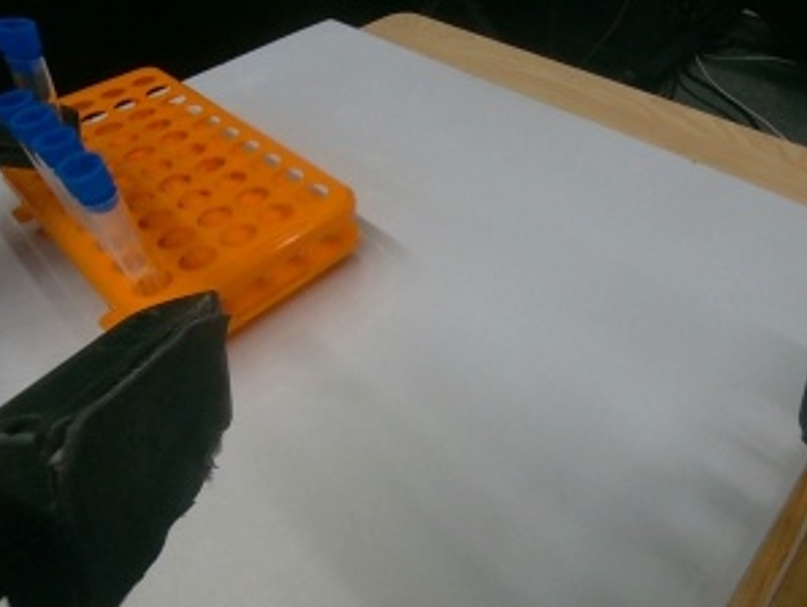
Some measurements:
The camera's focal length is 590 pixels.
<question>how long the blue cap seen at [82, 169] is (inches)? Round it. Reply in plain English.</question>
<answer>The real-world length of the blue cap seen at [82, 169] comes to approximately 1 inch.</answer>
<question>What's the camera's distance to the blue cap seen at [82, 169] (inches)? Round it. Reply in plain English.</question>
<answer>In camera coordinates, the blue cap seen at [82, 169] has a depth of 9 inches.</answer>
